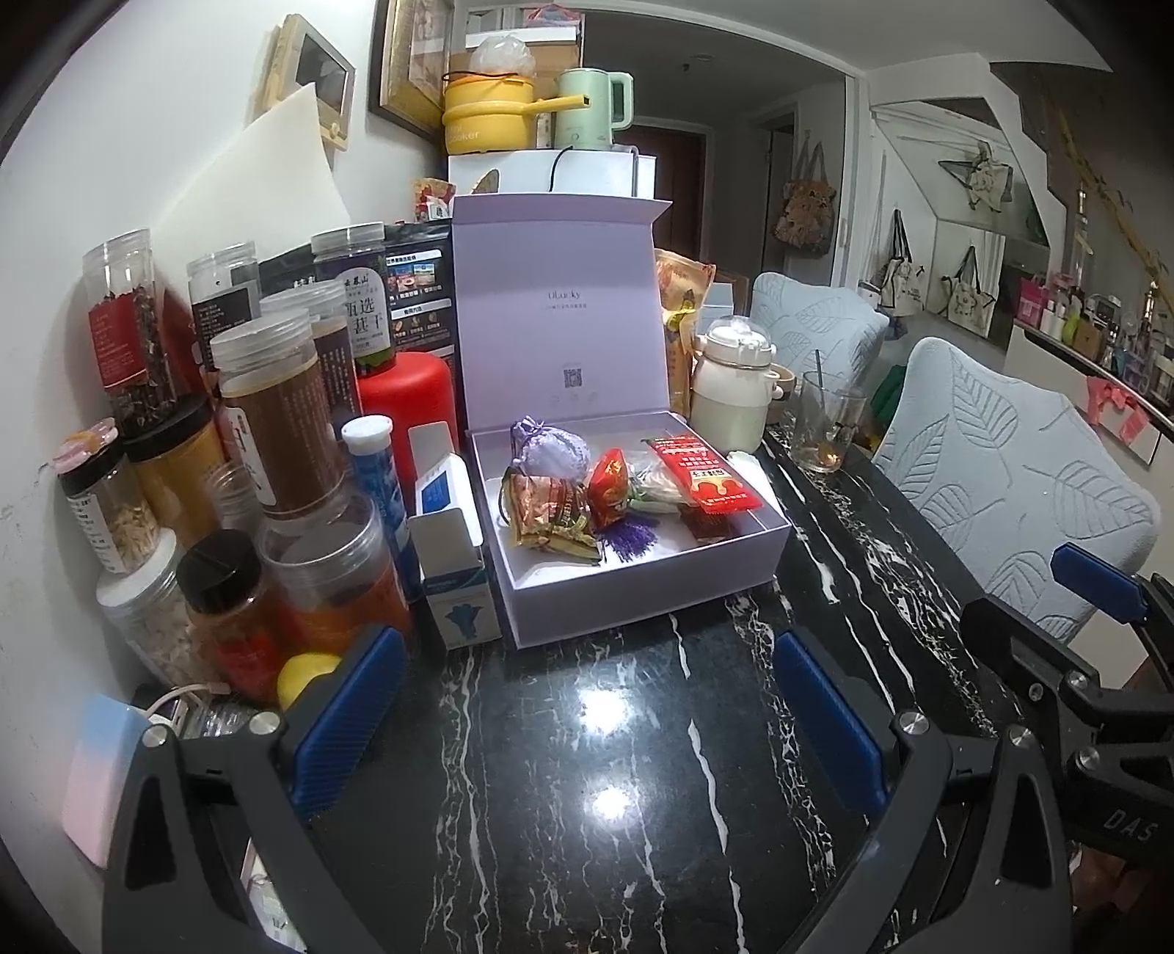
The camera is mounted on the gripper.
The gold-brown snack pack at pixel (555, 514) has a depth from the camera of 37 cm.
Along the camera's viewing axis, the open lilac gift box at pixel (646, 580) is 30 cm out.
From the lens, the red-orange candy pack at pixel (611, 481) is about 38 cm away.
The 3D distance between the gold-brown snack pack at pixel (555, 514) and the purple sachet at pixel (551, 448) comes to 7 cm.
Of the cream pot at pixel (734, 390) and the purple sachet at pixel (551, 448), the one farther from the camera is the cream pot.
